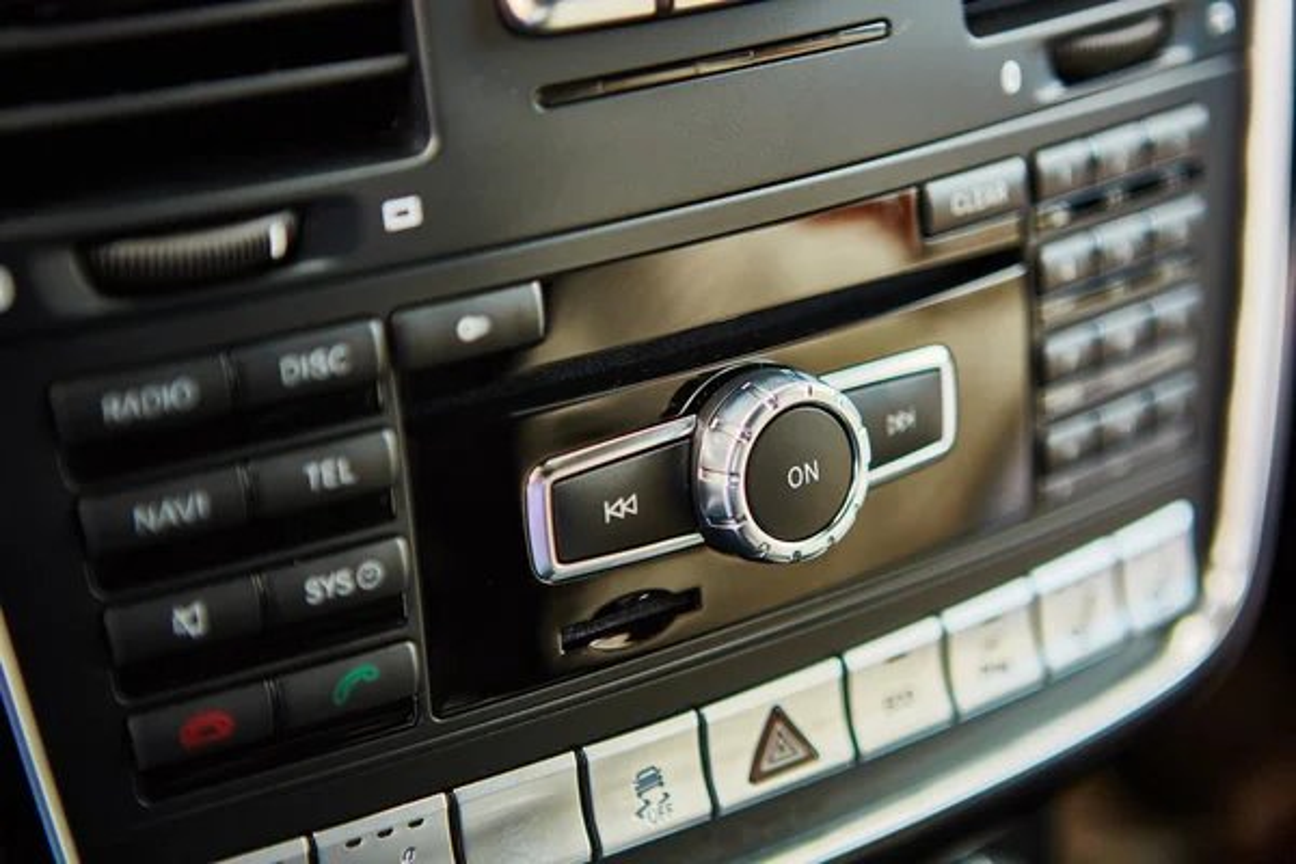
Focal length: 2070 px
Input: Could you estimate how far the hazard warning button near (778, 735) is from the camera?
(A) 40 cm
(B) 11 cm
(C) 17 cm
(D) 26 cm
Output: (A)
Input: Could you estimate how far the control button row near (219, 383) is from the camera?
(A) 16 cm
(B) 33 cm
(C) 70 cm
(D) 8 cm
Output: (B)
Input: Could you estimate how far the black button near (141, 400) is from the camera?
(A) 33 cm
(B) 68 cm
Output: (A)
Input: Could you estimate how far the chrome trim ring near (735, 454) is from the camera?
(A) 70 cm
(B) 37 cm
Output: (B)
Input: Can you estimate how long the black button near (141, 400) is? No need to be exact.
Output: 3 cm
Input: Judging by the image, how wide do you think the chrome trim ring near (735, 454) is? No need to be exact.
Output: 3 cm
Input: Determine the length of the control button row near (219, 383).
(A) 5 cm
(B) 2 cm
Output: (A)
Input: Length of the hazard warning button near (778, 735)?
(A) 7 cm
(B) 3 cm
Output: (B)
